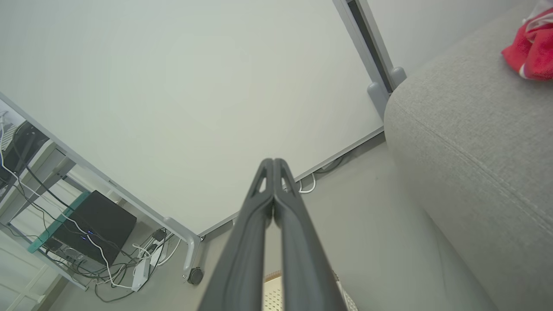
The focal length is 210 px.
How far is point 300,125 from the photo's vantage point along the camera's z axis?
71.5cm

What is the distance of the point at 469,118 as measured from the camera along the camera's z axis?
23.3 centimetres

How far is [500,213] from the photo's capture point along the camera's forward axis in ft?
0.59

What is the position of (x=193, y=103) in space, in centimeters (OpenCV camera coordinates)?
(-25.6, -16.0, 66.0)

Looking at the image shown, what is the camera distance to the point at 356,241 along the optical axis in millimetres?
586

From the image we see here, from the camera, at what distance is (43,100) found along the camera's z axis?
630mm

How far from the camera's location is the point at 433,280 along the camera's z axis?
0.42 m

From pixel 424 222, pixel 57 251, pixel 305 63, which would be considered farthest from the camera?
pixel 57 251

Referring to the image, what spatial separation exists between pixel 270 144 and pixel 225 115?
18.4 centimetres

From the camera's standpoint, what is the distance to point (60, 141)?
70.4 cm

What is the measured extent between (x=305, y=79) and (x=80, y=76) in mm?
672

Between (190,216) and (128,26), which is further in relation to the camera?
(190,216)

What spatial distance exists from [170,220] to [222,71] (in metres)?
0.69

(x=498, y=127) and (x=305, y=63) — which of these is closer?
(x=498, y=127)

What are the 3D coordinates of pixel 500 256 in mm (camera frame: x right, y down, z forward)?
(217, 99, 188)

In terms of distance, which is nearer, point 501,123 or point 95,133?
point 501,123

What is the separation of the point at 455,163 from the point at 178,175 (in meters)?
0.81

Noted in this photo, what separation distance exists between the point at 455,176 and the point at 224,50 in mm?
587

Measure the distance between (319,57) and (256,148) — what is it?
1.171 feet

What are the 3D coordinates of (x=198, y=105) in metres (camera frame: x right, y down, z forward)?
(-0.242, -0.155, 0.664)

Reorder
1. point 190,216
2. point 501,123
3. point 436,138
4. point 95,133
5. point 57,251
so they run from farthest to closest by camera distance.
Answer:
point 57,251
point 190,216
point 95,133
point 436,138
point 501,123

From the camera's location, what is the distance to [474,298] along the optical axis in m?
0.36

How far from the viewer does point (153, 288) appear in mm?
1040
